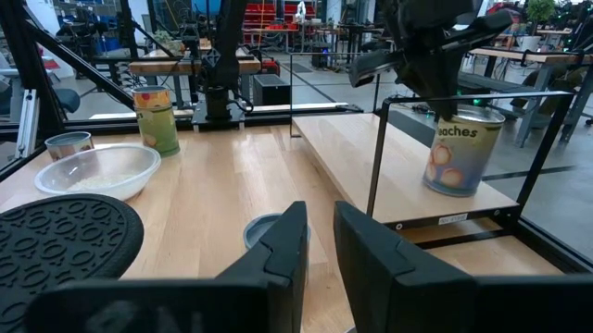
The peach label near (460,152) - right of the hand or not? (Y/N)

Y

What is the forward (approach-axis) distance from the jaw tips to the peach label near (460,152)?

23.6 cm

